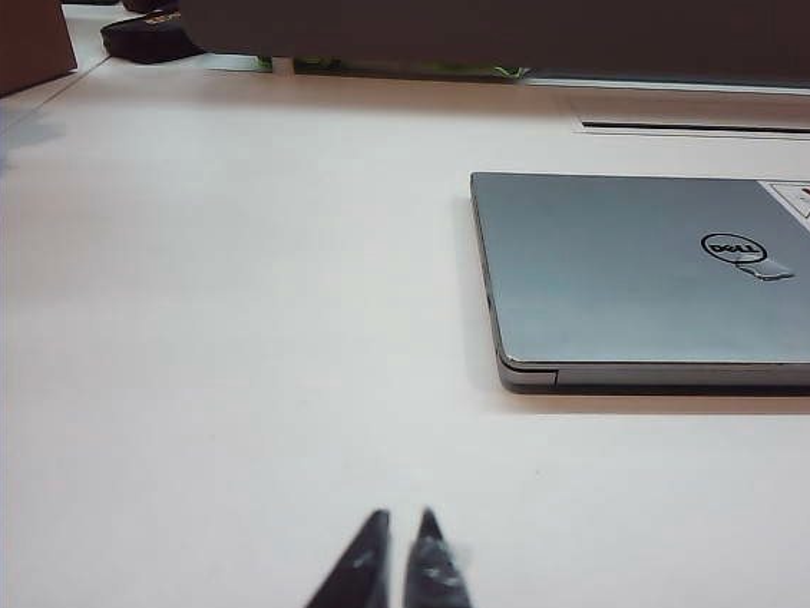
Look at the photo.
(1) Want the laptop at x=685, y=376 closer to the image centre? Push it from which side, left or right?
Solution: right
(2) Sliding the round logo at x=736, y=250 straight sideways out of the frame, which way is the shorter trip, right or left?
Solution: right
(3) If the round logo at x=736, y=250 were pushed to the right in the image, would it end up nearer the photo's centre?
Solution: no
